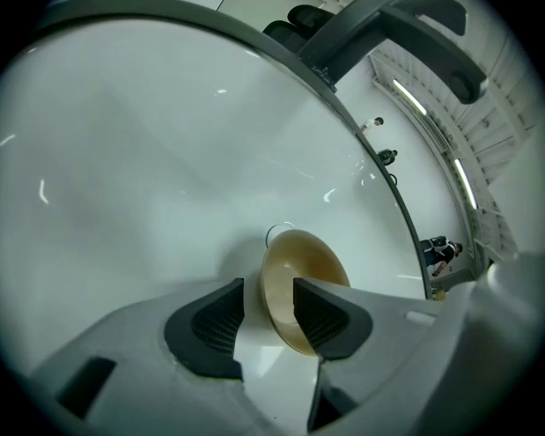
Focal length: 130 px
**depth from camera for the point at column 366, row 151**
9.0 in

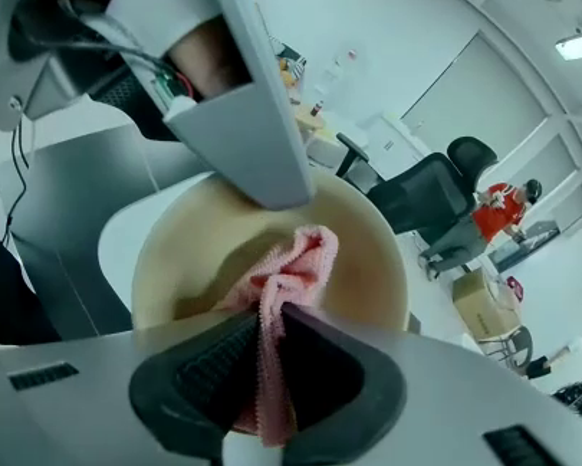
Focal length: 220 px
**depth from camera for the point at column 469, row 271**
126.5 in

